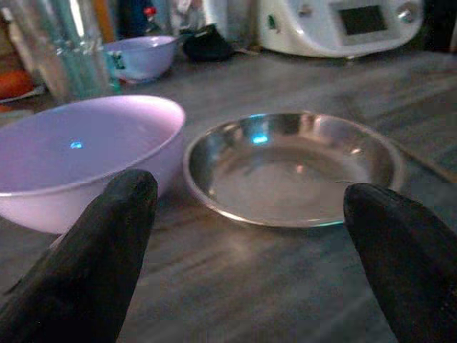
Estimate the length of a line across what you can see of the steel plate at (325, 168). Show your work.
Physical size: about 14.9 cm
Endpoints: (183, 168), (404, 168)
Apparent size = 404 - 183 = 221 px
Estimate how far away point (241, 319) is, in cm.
14.3
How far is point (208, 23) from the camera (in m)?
0.61
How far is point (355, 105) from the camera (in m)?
0.35
